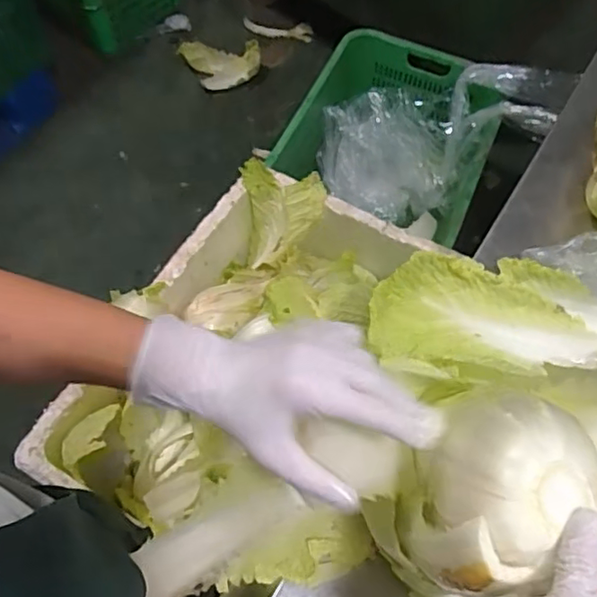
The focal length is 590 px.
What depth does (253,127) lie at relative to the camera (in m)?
1.726

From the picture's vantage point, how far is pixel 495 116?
1313 mm

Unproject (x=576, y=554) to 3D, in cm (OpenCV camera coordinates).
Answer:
(13.3, 12.2, 27.8)

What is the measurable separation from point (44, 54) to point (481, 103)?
1.190 metres

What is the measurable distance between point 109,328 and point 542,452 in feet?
0.864

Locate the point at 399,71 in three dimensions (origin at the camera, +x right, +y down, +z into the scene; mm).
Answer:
(248, -560, 1455)

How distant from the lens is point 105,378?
1.260ft

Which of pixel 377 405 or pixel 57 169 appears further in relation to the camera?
pixel 57 169

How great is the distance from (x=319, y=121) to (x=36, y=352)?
1.155 m

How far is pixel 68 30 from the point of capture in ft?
5.788

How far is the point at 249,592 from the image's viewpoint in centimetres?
63.6

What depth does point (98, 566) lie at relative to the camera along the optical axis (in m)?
0.280

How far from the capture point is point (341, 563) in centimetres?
50.6

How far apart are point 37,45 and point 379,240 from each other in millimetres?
1247

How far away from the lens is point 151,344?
1.232 ft

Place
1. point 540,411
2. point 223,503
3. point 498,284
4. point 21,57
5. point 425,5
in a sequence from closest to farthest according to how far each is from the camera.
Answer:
point 540,411 → point 223,503 → point 498,284 → point 21,57 → point 425,5

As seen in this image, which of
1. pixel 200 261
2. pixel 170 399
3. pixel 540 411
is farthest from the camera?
pixel 200 261

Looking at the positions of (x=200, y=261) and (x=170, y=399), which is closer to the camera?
(x=170, y=399)

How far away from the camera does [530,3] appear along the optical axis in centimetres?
174.3

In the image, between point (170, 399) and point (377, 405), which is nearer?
point (377, 405)

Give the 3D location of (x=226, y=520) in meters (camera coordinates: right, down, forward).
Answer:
(-0.058, 0.180, 0.483)

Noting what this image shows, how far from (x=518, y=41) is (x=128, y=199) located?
1.315 meters

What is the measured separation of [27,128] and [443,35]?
1.310 metres
